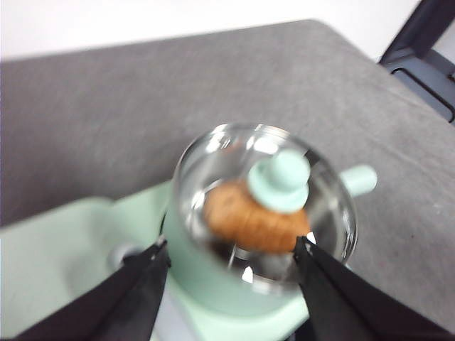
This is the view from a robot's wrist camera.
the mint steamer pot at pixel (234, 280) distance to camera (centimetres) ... 21.9
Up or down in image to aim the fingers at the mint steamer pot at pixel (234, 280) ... down
